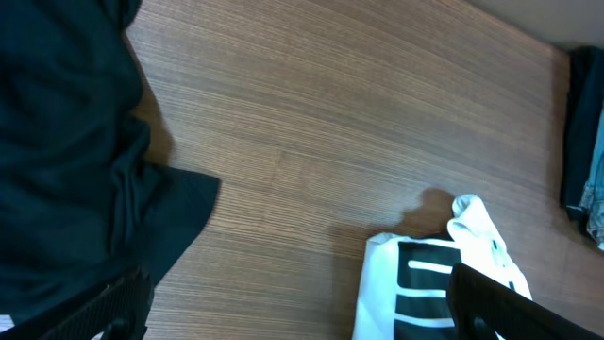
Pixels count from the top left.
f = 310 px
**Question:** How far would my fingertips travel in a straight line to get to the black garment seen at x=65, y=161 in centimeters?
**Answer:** 23.9 cm.

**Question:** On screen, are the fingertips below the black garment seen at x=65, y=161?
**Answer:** Yes.

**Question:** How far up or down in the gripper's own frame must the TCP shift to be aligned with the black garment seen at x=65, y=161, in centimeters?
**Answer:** Down: 2.7 cm.

